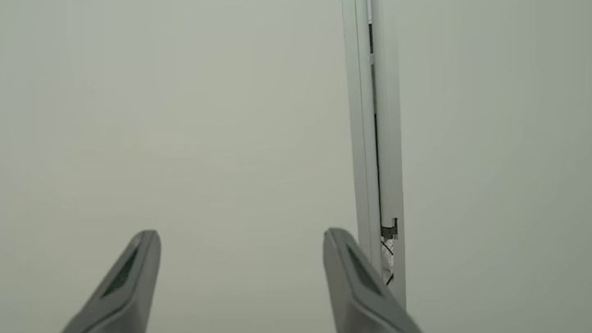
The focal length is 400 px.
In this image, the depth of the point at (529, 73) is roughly 59.2 centimetres.
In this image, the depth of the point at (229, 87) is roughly 67.9 centimetres.
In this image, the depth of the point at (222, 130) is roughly 69.0 centimetres.
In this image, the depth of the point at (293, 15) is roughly 64.4 centimetres.
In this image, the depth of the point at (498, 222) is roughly 62.2 centimetres.
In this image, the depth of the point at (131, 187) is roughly 74.1 centimetres.
